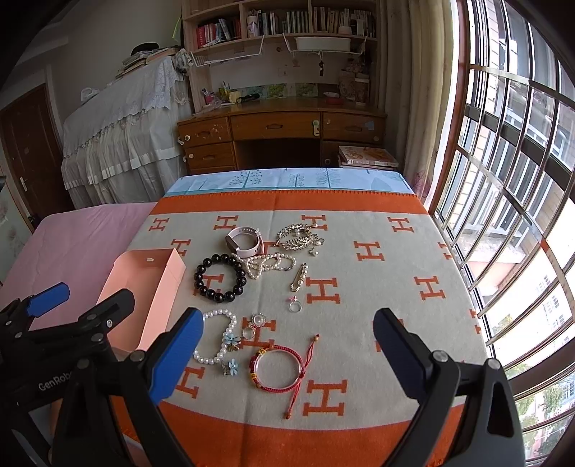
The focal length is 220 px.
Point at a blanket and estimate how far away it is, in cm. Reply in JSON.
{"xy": [395, 280], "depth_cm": 30.6}
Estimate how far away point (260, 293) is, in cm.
30.7
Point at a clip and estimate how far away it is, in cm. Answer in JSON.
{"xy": [299, 276], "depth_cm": 32.3}
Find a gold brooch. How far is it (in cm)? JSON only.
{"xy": [300, 237], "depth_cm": 38.1}
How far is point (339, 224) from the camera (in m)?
0.400
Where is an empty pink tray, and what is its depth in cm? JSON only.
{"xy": [172, 280], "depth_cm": 30.6}
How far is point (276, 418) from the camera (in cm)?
18.8
